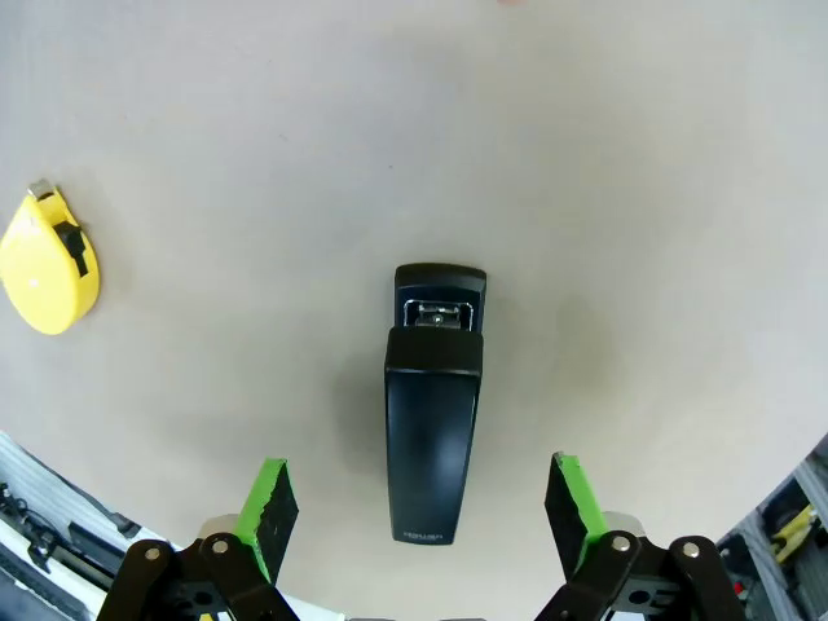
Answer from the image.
1. need width of the stapler
Measure in m.
0.026 m.
2. For this image, determine the depth of the stapler. Measure in m.
0.131 m.
